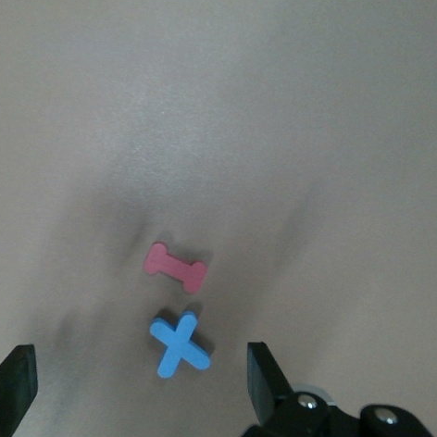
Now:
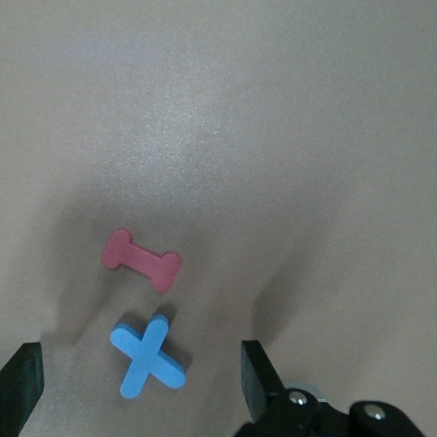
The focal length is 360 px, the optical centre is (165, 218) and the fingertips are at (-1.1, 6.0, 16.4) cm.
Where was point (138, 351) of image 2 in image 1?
[172, 340]
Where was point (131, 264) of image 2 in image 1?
[166, 271]
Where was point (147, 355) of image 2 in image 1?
[180, 344]
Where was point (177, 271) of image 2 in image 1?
[204, 276]
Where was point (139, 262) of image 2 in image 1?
[173, 269]
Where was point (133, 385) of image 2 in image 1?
[168, 367]
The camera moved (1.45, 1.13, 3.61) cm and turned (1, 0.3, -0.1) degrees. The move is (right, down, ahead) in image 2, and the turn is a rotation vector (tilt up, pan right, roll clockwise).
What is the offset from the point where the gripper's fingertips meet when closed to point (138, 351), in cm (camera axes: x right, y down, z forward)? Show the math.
Same point in image 1: (172, 340)
Lens distortion: small
With the camera's turn undone = (172, 340) rotated by (-1, -0.3, 0.1) degrees = (170, 347)
Shift in x = 170 - 138 = 32 px
Pixels from centre = 170 - 165 = 5 px
Depth = (focal length * move right - pixels from centre * move ahead) / shift = (360 * 1.45 - 5 * 3.61) / 32 = (522 - 18.05) / 32 = 503.95 / 32 = 15.7 cm
Right of the camera = (x - centre x) * depth / focal length = (138 - 165) * 15.7 / 360 = -1.2 cm
Down from the camera = (y - centre y) * depth / focal length = (351 - 218) * 15.7 / 360 = 5.8 cm
Offset = (right, down, depth) - fingertips = (-1.2, 5.8, 15.7) - (-1.1, 6.0, 16.4) = (-0.1, -0.2, -0.7) cm
Would closing now pinch that exact spot? yes
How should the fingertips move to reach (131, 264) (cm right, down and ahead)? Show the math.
Same point in image 1: (166, 271)
Lens distortion: small
With the camera's turn undone = (166, 271) rotated by (-1, -0.3, 0.1) degrees = (164, 277)
Shift in x = 164 - 131 = 33 px
Pixels from centre = 164 - 165 = -1 px
Depth = (focal length * move right - pixels from centre * move ahead) / shift = (360 * 1.45 - (-1) * 3.61) / 33 = (522 - (-3.61)) / 33 = 525.61 / 33 = 15.9 cm
Right of the camera = (x - centre x) * depth / focal length = (131 - 165) * 15.9 / 360 = -1.5 cm
Down from the camera = (y - centre y) * depth / focal length = (264 - 218) * 15.9 / 360 = 2.0 cm
Offset = (right, down, depth) - fingertips = (-1.5, 2.0, 15.9) - (-1.1, 6.0, 16.4) = (-0.4, -4.0, -0.5) cm
Would closing now pinch that exact spot? no
